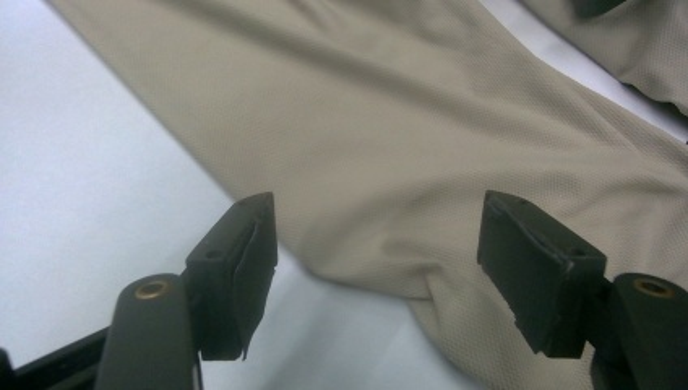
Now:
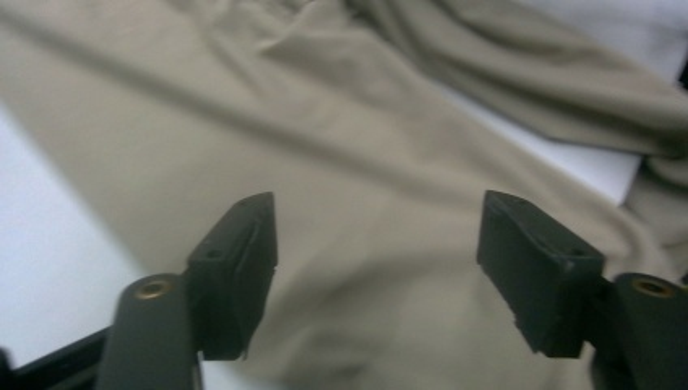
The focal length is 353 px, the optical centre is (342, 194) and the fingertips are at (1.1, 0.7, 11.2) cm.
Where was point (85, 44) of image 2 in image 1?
out of view
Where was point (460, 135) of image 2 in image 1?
[520, 71]
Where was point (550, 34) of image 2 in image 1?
out of view
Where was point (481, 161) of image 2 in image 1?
[541, 95]
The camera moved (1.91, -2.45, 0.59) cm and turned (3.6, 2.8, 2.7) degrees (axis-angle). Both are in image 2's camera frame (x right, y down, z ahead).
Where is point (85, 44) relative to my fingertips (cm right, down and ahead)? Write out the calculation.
Match in image 1: out of view, so can't triangulate
Depth by eye ≈ 20.4 cm
Right of the camera ≈ -15.1 cm
Down from the camera ≈ -8.8 cm
Offset = (right, down, depth) − fingertips = (-15.1, -8.8, 20.4) − (1.1, 0.7, 11.2) = (-16.2, -9.5, 9.2) cm
If I closed now, would that point be between the fingertips? no
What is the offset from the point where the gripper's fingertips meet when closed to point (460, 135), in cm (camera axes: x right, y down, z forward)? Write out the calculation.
Match in image 1: (520, 71)
Lens distortion: small
Without the rotation = (520, 71) rotated by (-3.6, -2.8, -2.7) degrees = (490, 90)
Parallax in y = 90 − 135 = -45 px
Pixels from centre = 90 − 194 = -104 px
Depth = (focal length × move down − pixels from centre × move ahead) ÷ parallax = (353 × (-2.45) − (-104) × 0.59) ÷ (-45) = (-864.85 − (-61.36)) ÷ (-45) = -803.49 ÷ (-45) = 17.9 cm
Right of the camera = (x − centre x) × depth ÷ focal length = (460 − 342) × 17.9 ÷ 353 = 6.0 cm
Down from the camera = (y − centre y) × depth ÷ focal length = (135 − 194) × 17.9 ÷ 353 = -3.0 cm
Offset = (right, down, depth) − fingertips = (6.0, -3.0, 17.9) − (1.1, 0.7, 11.2) = (4.9, -3.7, 6.7) cm
If I closed now, would that point be between the fingertips? no
